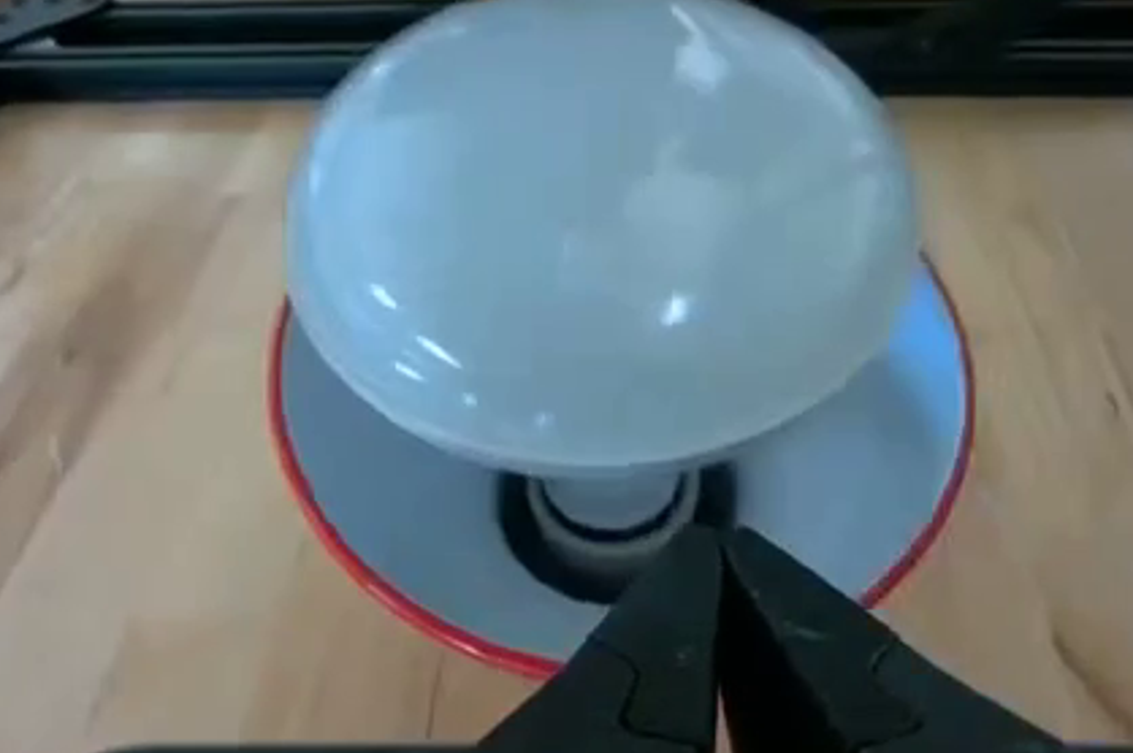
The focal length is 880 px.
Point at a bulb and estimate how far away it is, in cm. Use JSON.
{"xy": [603, 215], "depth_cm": 11.0}
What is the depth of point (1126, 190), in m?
0.39
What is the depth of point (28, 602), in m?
0.27
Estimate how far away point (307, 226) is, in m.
0.11
